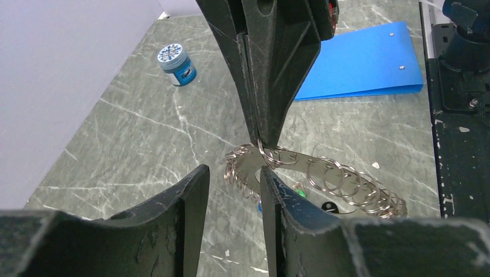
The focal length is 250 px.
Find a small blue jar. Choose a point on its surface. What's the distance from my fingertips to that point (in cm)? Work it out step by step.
Where the fingertips would meet: pixel (234, 169), depth ≈ 14.9 cm
Small blue jar: pixel (172, 57), depth ≈ 51.8 cm
Ahead = object depth - fingertip depth = 51.8 - 14.9 = 36.9 cm
Right of the fingertips ≈ -14.3 cm
Down from the fingertips ≈ -18.8 cm
Straight-line distance = √(ahead² + right² + down²) = √(36.9² + (-14.3)² + (-18.8)²) = 43.8 cm
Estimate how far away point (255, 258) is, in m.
0.333
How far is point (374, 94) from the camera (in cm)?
41.6
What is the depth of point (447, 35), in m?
0.432
